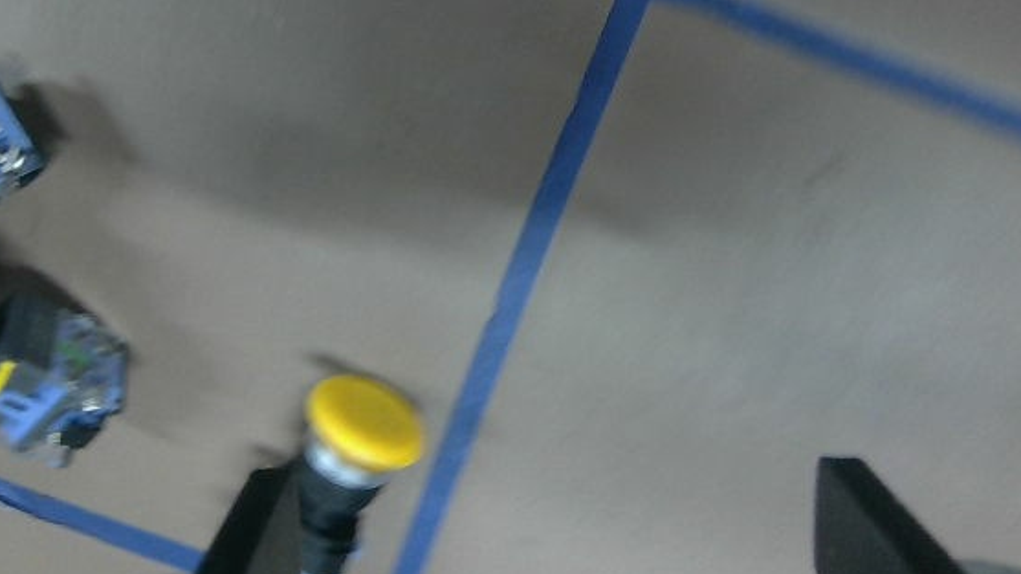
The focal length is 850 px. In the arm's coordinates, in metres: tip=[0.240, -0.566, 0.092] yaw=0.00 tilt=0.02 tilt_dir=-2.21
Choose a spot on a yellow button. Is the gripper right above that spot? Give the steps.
Yellow button: at (358, 417)
Spot straight below the gripper: (530, 311)
Error right in the picture ≈ -0.055 m
Error up in the picture ≈ -0.031 m
Picture right, in the arm's axes = (cos(yaw), sin(yaw)) = (cos(0.00), sin(0.00)) = (1.000, 0.000)
Picture up, in the arm's axes = (-sin(yaw), cos(yaw)) = (0.000, 1.000)
Move = error right * picture right + error up * picture up = -0.055 * (1.000, 0.000) + (-0.031) * (0.000, 1.000) = (-0.055, -0.031) m
Goal = tip + move = (0.240, -0.566) + (-0.055, -0.031) = (0.185, -0.597) m
Distance to move = sqrt((-0.055)^2 + (-0.031)^2) = 0.063 m
Lined up (within 0.02 m)? 0.063 >= 0.02, so no
